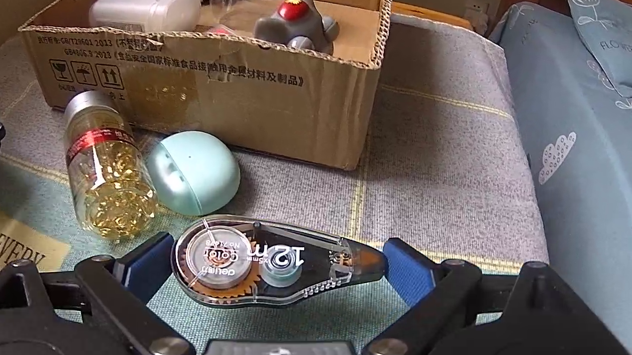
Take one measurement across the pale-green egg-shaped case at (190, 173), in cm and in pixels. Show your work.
Physical size ≈ 4.9 cm
Edges: (154, 188), (233, 157)
Size in pixels = √((233 - 154)² + (188 - 157)²) = 85 px
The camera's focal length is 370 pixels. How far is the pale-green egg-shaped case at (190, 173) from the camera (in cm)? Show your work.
Depth = focal length × physical size / size in pixels = 370 × 4.9 / 85 = 21.3 cm
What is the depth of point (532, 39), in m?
0.75
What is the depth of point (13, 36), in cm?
36.5
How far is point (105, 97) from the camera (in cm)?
22.6
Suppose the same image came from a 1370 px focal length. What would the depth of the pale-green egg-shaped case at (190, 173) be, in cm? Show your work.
Depth = focal length × physical size / size in pixels = 1370 × 4.9 / 85 = 79.0 cm
